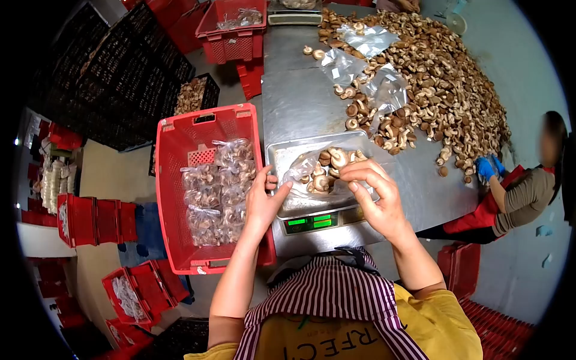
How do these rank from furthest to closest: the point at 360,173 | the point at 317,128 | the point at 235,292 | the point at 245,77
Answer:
the point at 245,77 > the point at 317,128 > the point at 235,292 > the point at 360,173

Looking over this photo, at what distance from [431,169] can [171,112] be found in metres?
2.044

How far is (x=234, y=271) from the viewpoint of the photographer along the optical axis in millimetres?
331

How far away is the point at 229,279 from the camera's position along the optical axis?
326mm

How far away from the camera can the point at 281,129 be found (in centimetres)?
72.3

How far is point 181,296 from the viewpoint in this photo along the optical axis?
107.1 centimetres

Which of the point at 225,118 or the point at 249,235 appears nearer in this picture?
the point at 249,235

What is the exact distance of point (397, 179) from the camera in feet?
2.192

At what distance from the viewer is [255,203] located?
368 millimetres

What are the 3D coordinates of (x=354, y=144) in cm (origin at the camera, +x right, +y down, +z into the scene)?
(17.5, -10.6, 52.0)

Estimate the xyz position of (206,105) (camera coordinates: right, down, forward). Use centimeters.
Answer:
(-82.9, -69.6, 148.3)

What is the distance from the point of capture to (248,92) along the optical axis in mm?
1549

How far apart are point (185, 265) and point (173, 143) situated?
522 millimetres

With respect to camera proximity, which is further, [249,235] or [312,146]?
[312,146]

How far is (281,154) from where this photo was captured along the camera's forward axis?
0.589 meters

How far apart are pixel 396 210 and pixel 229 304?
369 mm

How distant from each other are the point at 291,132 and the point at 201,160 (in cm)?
53.9

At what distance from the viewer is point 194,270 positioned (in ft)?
1.816

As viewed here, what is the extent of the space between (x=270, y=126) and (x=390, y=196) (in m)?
0.592

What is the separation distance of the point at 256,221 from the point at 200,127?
1.816 feet

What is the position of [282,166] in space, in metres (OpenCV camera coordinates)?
(-0.042, -0.043, 0.578)

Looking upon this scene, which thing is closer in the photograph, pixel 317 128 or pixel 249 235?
pixel 249 235

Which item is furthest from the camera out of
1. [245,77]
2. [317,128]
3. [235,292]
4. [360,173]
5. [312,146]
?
[245,77]
